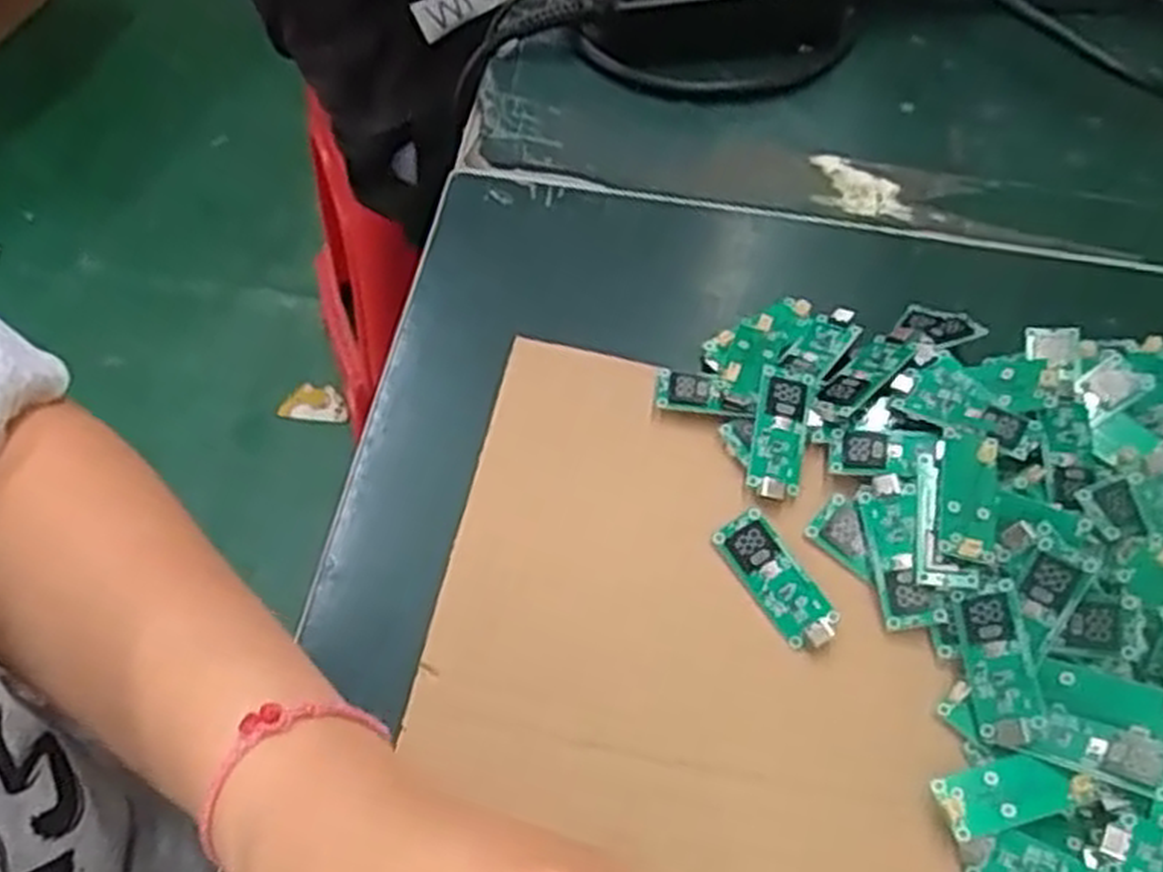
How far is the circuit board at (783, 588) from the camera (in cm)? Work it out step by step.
Edges: (731, 520), (825, 647)
Physical span ≈ 5.2 cm
Apparent span = √((825 - 731)² + (647 - 520)²) = 158 px
Focal length ≈ 950 px
Depth = focal length · physical span / apparent span = 950 · 5.2 / 158 = 31.3 cm
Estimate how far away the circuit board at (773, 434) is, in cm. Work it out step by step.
Edges: (785, 371), (765, 500)
Physical span ≈ 4.7 cm
Apparent span = √((785 - 765)² + (500 - 371)²) = 131 px
Depth = focal length · physical span / apparent span = 950 · 4.7 / 131 = 34.1 cm
